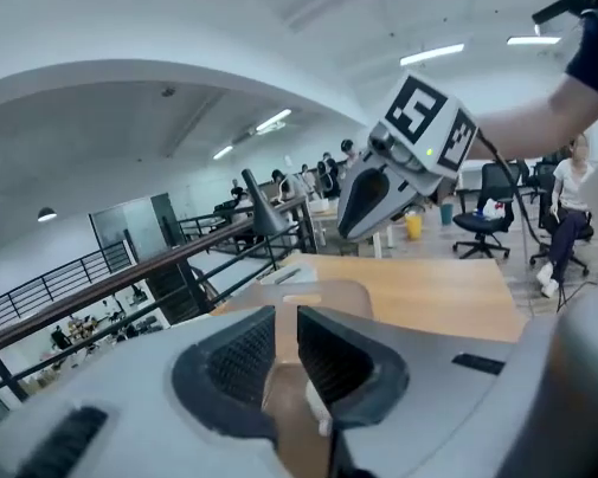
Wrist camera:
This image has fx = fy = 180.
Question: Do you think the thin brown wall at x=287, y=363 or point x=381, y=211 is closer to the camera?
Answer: Point x=381, y=211.

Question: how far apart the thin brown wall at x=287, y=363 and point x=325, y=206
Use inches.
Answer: 72 in.

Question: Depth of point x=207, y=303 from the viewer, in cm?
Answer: 102 cm.

